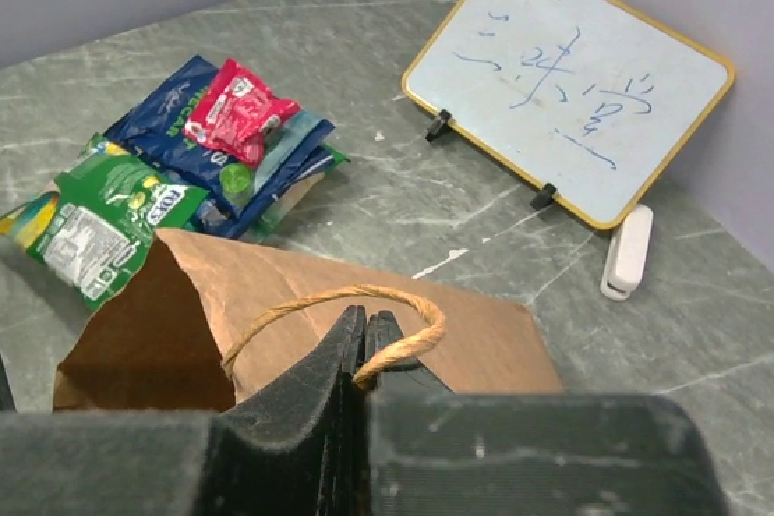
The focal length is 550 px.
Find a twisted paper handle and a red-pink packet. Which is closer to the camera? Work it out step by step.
Twisted paper handle: pixel (419, 343), depth ≈ 10.3 cm
Red-pink packet: pixel (239, 110), depth ≈ 52.5 cm
Depths: 10.3 < 52.5
Answer: twisted paper handle
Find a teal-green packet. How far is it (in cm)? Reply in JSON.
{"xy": [91, 225], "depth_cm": 47.9}
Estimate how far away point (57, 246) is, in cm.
47.6
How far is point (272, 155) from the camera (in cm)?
53.2
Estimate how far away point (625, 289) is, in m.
0.533
